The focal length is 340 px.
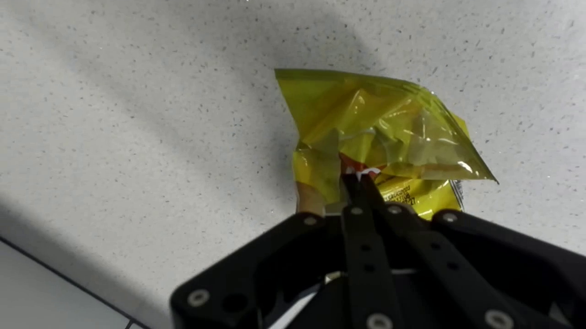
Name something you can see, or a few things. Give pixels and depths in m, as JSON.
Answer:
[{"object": "crinkled yellow snack bag", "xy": [389, 123], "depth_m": 0.167}]

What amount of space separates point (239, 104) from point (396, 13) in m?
0.124

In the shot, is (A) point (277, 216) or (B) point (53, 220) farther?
(B) point (53, 220)

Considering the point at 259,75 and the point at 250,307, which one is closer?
the point at 250,307

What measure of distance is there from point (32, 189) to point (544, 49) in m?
0.462

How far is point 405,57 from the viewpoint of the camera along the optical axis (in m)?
0.214

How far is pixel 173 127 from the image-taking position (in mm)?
277

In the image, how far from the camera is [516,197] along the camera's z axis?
0.250 m

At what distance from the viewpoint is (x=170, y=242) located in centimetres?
35.6

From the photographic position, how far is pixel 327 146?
6.62 inches

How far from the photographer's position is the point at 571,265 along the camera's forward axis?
96 mm

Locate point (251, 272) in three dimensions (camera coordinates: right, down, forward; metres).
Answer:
(-0.013, 0.031, 0.095)

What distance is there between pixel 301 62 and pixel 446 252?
16.7 cm

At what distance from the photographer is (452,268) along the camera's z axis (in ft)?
0.295

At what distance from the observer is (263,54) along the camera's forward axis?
23.0cm

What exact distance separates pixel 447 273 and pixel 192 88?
0.727 ft

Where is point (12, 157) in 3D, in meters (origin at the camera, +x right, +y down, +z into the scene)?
(-0.282, -0.007, 0.335)

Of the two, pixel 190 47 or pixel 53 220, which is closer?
pixel 190 47
